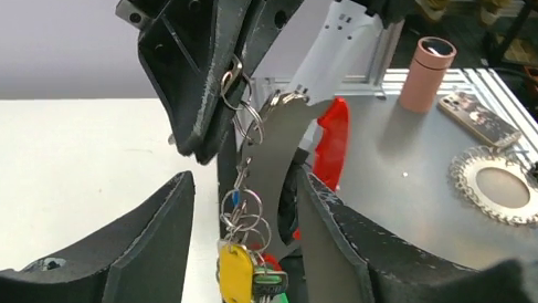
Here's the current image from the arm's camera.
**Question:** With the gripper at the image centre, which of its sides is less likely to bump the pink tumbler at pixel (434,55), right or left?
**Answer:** left

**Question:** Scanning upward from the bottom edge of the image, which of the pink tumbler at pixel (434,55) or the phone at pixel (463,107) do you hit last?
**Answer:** the pink tumbler

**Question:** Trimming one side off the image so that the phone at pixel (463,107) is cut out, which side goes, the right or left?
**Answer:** right

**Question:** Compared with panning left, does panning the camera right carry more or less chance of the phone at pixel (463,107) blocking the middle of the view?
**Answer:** more

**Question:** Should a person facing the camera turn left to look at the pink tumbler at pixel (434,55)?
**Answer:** yes

